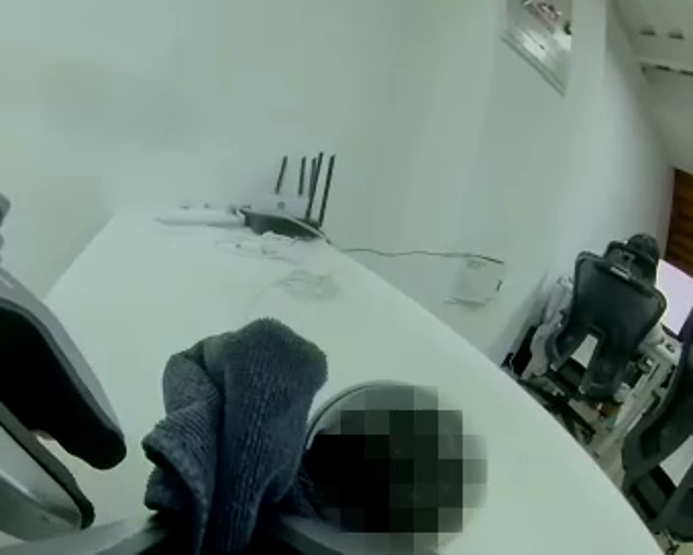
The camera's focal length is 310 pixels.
Query: I want the depth gap: how far behind pixel [282, 386] is pixel [451, 156]? Use cm.
Result: 106.4 cm
Query: Is pixel [355, 92] in excess of 70 cm from the lens?
Result: yes
Query: Depth difference? pixel [506, 284] vs. pixel [249, 347]. Use cm.
Result: 142.2 cm
Query: Work out how far pixel [304, 143] is from the camera's viewpoint. Use cm.
Result: 103.8 cm
Query: how far between pixel [304, 143] and pixel [282, 386]
Use cm.
Result: 106.3 cm
Query: Say the depth of pixel [484, 172]. Use cm.
Result: 117.8 cm
